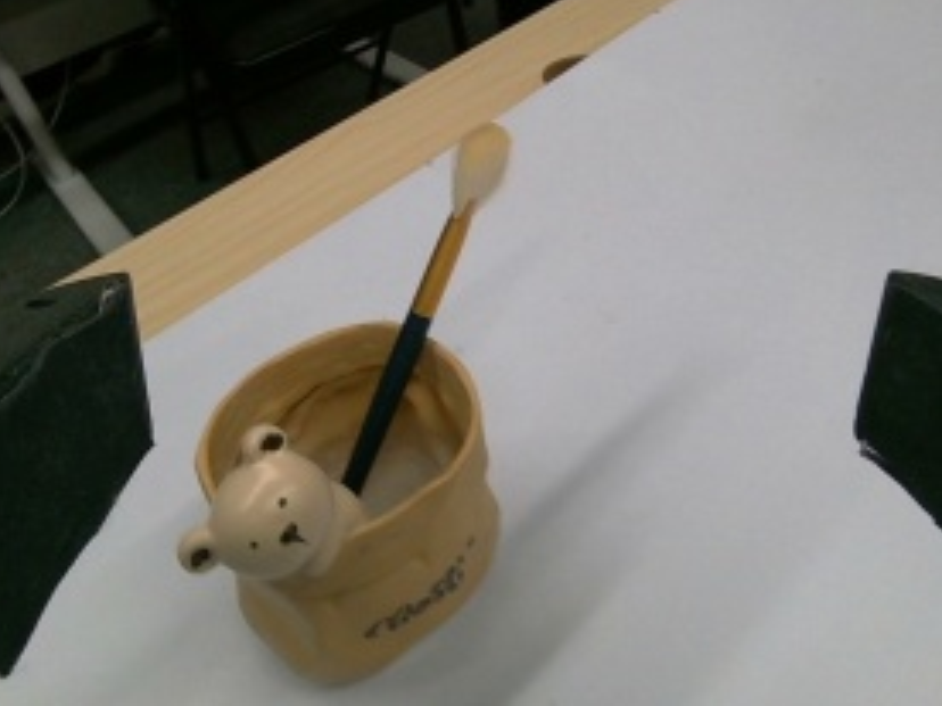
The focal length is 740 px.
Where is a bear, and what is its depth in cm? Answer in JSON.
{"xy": [288, 513], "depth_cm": 15.5}
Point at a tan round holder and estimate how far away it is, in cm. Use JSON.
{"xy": [343, 619], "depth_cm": 19.0}
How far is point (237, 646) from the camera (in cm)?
23.2
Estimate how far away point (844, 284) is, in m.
0.313
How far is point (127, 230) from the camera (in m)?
1.447
